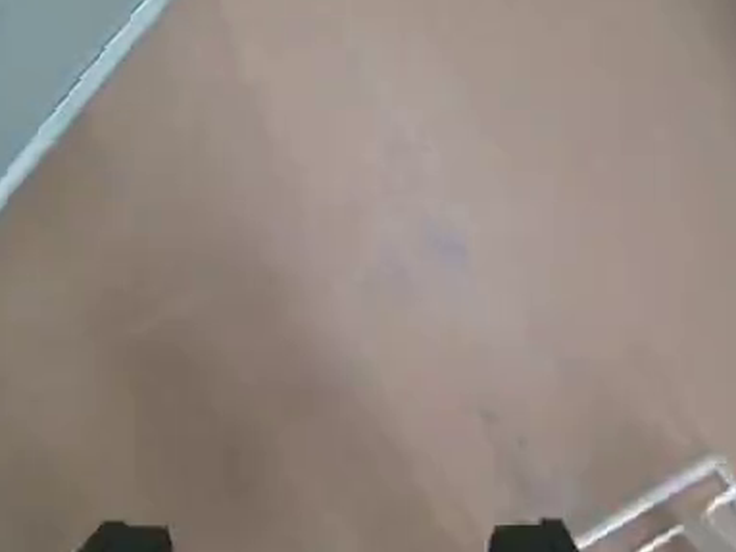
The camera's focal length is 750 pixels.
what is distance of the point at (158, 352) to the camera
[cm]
55.7
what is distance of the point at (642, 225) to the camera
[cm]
55.6
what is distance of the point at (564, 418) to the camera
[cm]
56.1
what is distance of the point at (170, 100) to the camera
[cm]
54.9
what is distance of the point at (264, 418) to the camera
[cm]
55.9
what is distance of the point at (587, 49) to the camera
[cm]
55.1
